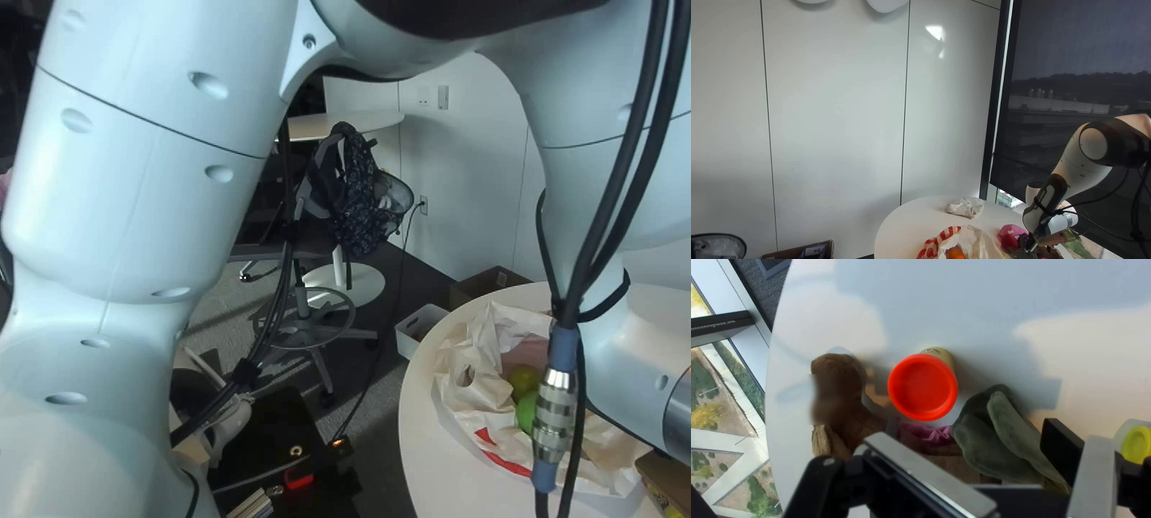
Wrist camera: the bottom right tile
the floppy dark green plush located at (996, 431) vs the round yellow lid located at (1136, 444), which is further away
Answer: the round yellow lid
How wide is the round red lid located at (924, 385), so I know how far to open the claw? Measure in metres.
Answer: 0.052 m
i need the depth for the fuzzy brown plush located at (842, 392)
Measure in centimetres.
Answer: 22.3 cm
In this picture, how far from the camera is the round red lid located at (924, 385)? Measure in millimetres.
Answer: 195 mm
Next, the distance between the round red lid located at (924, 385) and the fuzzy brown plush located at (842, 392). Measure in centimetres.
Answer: 7.5 cm
